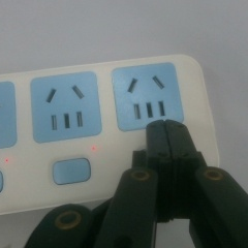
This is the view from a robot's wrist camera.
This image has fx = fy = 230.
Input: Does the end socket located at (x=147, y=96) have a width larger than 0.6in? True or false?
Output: true
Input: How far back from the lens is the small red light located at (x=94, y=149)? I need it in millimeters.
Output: I'd estimate 110mm.
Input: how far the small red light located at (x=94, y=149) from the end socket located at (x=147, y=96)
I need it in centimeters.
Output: My estimate is 3.8cm.
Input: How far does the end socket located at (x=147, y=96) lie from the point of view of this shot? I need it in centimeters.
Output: It's 11.6cm away.
